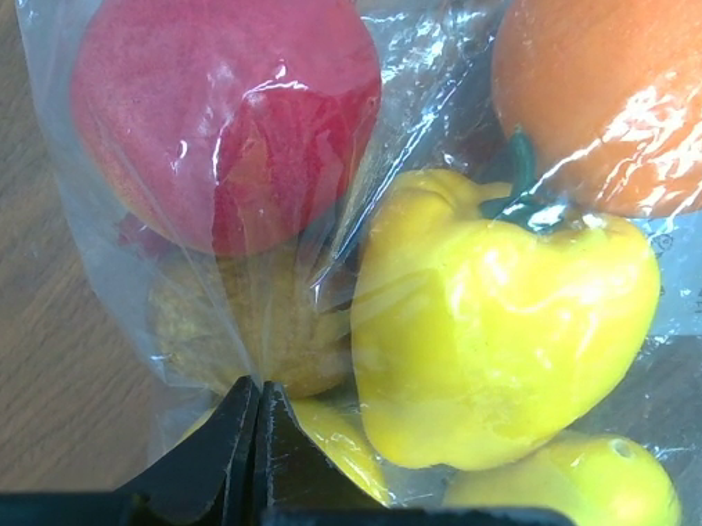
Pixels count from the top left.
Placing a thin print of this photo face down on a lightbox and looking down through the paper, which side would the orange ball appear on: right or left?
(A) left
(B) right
A
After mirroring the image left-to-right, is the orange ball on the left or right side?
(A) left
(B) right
A
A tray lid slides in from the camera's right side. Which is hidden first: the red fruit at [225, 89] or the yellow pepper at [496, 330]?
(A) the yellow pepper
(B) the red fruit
A
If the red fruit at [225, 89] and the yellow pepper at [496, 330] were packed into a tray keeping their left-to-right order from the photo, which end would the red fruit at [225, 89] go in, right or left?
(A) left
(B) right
A
